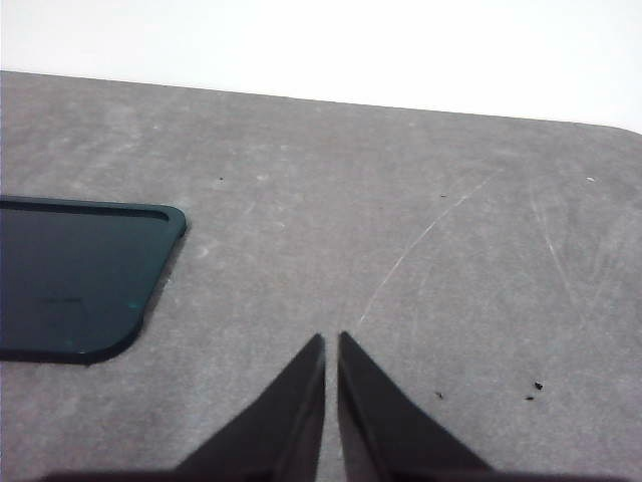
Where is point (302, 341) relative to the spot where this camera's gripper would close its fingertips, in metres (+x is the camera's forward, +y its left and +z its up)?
(0.157, 0.017, -0.034)

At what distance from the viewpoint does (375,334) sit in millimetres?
292

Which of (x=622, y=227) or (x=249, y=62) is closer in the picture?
(x=622, y=227)

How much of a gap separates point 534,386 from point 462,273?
0.107 meters

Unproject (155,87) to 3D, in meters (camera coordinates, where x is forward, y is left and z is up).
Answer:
(0.664, 0.253, 0.222)

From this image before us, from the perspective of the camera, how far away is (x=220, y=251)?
0.348 meters

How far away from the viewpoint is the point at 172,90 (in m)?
0.659

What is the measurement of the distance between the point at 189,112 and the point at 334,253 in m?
0.346

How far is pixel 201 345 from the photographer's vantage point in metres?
0.270

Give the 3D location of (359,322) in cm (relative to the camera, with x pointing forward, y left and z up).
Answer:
(29.9, -2.0, -5.5)

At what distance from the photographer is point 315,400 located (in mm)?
97

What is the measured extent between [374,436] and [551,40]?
2.397 ft

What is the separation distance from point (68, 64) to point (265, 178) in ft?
1.401

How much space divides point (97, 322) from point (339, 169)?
29.8 cm

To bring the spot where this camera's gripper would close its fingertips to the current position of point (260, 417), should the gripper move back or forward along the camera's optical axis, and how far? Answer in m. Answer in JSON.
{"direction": "back", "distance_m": 0.043}

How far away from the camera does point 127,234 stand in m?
0.349

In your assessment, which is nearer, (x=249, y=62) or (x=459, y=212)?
(x=459, y=212)

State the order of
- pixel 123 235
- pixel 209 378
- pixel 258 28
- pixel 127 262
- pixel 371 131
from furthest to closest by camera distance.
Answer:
pixel 258 28 > pixel 371 131 > pixel 123 235 > pixel 127 262 > pixel 209 378

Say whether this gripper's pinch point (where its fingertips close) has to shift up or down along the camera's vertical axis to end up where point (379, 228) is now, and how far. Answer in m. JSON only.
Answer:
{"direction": "up", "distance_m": 0.040}

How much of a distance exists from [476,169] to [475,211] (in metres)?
0.108

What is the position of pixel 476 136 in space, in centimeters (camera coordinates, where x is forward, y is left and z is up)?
(63.2, -20.6, 14.5)

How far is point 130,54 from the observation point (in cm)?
66.3

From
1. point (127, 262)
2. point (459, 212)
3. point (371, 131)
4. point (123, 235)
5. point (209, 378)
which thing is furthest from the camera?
point (371, 131)

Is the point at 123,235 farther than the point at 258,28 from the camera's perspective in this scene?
No

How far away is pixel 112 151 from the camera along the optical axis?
47.5 cm

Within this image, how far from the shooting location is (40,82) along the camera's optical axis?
63.0 centimetres

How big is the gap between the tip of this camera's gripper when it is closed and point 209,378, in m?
0.152
